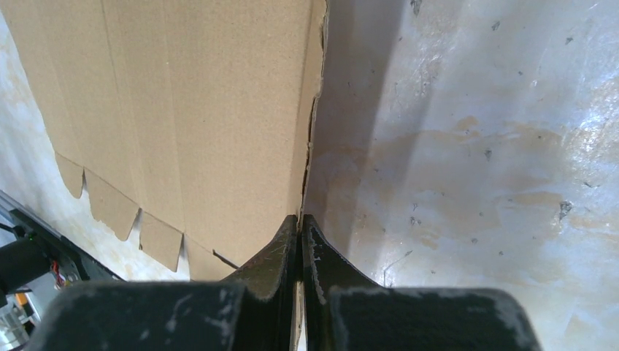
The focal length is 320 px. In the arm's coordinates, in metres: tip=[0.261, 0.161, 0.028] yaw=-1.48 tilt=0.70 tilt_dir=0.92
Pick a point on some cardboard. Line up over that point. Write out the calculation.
Cardboard: pixel (174, 83)
Where the gripper would land: (318, 206)
Offset right in the image ≈ -0.091 m
Offset up in the image ≈ 0.055 m
Image right, in the arm's axes = (cos(yaw), sin(yaw)) = (cos(-1.48), sin(-1.48)) = (0.091, -0.996)
Image up, in the arm's axes = (-sin(yaw), cos(yaw)) = (0.996, 0.091)
Move = offset right * image right + offset up * image up = -0.091 * (0.091, -0.996) + 0.055 * (0.996, 0.091) = (0.046, 0.096) m
Goal = tip + move = (0.261, 0.161) + (0.046, 0.096) = (0.307, 0.257) m
Distance to move = sqrt(0.046^2 + 0.096^2) = 0.106 m
Lined up before the move (within 0.02 m)? 0.106 >= 0.02, so no
